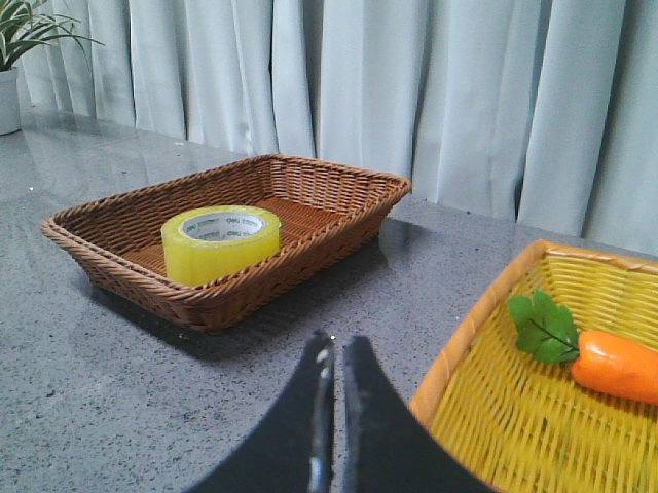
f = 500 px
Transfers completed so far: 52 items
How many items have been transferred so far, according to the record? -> According to the record, 52 items have been transferred so far.
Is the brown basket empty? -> No, it is not.
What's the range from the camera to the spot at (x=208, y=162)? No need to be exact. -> 90 centimeters.
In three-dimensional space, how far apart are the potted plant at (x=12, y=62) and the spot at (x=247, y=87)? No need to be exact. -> 55 centimeters.
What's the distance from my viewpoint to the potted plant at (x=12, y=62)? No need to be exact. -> 105 centimeters.
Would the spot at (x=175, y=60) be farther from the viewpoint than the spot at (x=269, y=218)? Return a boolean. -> True
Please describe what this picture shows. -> The picture shows a gripper above a speckled grey surface, with a roll of yellow tape in a brown basket, an orange carrot with green leaves in a yellow basket, and pale curtains behind them.
